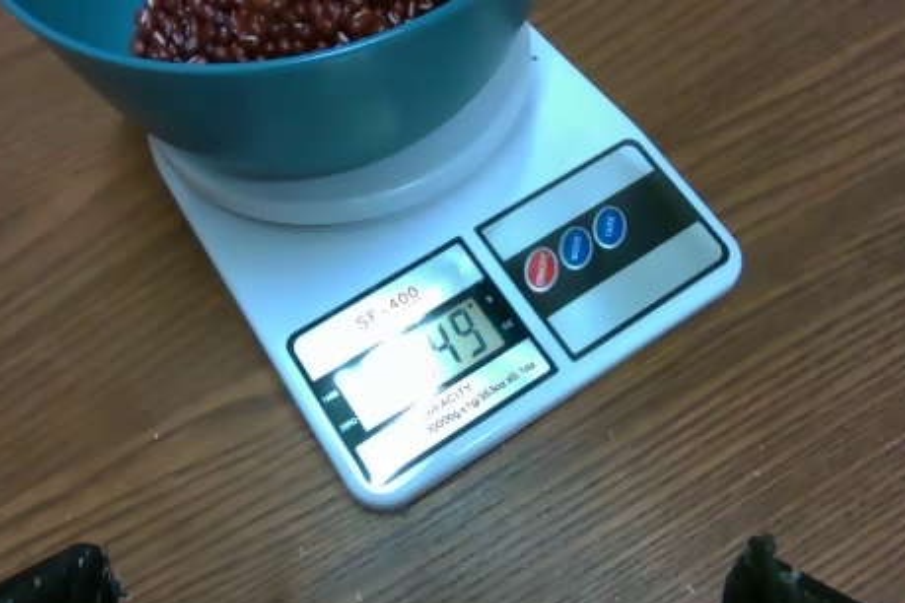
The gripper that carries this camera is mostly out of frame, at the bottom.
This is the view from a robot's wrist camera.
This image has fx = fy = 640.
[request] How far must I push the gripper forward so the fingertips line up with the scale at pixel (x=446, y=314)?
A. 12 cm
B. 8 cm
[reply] A
